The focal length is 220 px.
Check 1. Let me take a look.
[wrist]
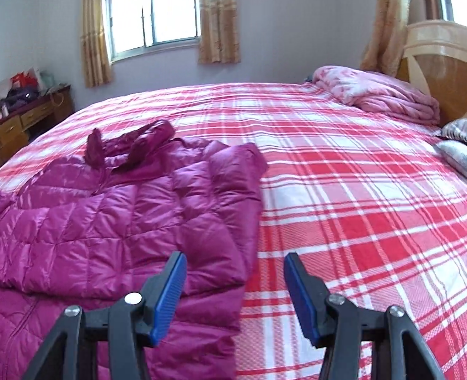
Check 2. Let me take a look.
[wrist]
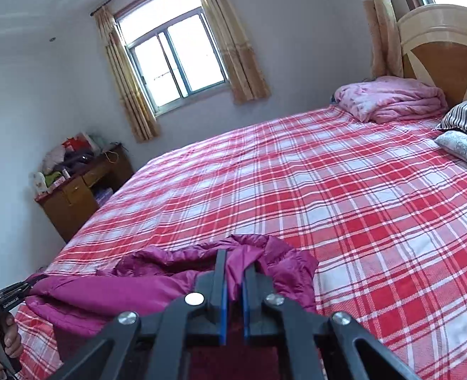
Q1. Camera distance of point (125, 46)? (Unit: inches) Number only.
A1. 76.5

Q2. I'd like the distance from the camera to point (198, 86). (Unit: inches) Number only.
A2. 87.4

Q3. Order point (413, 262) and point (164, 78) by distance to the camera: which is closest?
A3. point (413, 262)

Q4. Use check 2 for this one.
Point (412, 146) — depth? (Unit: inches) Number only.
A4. 19.8

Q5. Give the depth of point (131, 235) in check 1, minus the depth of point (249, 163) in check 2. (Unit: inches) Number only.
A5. -24.8

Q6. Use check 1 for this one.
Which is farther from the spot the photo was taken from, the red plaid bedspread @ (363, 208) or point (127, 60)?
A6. point (127, 60)

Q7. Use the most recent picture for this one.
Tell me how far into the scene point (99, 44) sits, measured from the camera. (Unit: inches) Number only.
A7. 75.1

